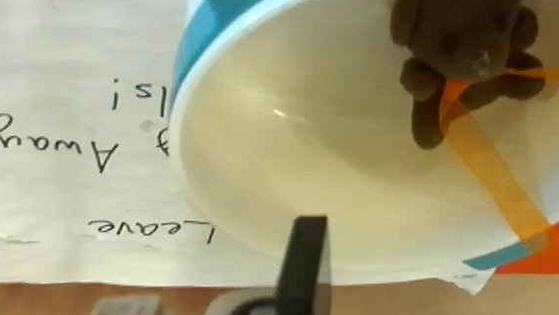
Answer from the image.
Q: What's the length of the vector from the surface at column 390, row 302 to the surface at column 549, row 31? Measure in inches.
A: 14.4 inches.
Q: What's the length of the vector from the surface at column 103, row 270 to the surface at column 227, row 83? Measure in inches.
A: 6.3 inches.
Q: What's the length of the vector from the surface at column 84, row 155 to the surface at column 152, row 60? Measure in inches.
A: 2.2 inches.
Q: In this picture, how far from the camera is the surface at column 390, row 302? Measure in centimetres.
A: 53.7 centimetres.
